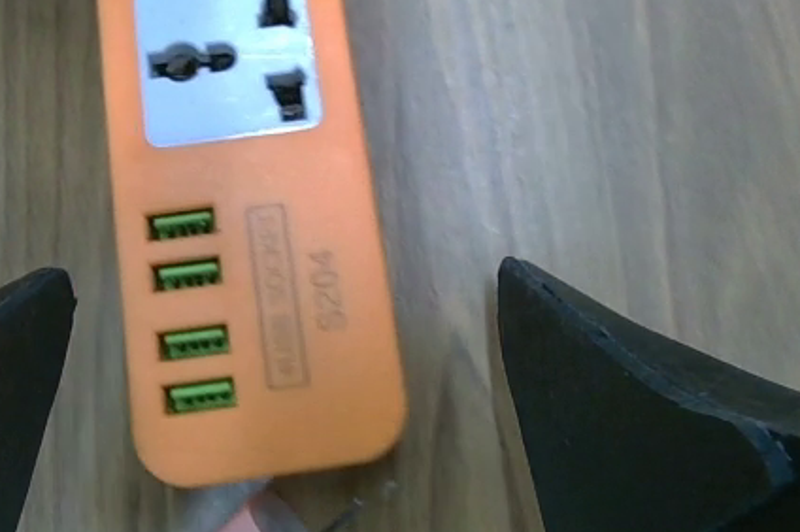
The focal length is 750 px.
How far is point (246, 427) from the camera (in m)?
0.131
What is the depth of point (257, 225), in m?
0.139
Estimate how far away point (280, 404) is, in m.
0.131
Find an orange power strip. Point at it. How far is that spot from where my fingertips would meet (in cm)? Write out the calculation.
Where the fingertips would meet: at (281, 283), depth ≈ 14.9 cm
Orange power strip: at (259, 323), depth ≈ 13.5 cm
Ahead = object depth - fingertip depth = 13.5 - 14.9 = -1.4 cm
Right of the fingertips ≈ -0.4 cm
Down from the fingertips ≈ 0.5 cm
Total distance = sqrt(ahead^2 + right^2 + down^2) = sqrt((-1.4)^2 + (-0.4)^2 + 0.5^2) = 1.5 cm
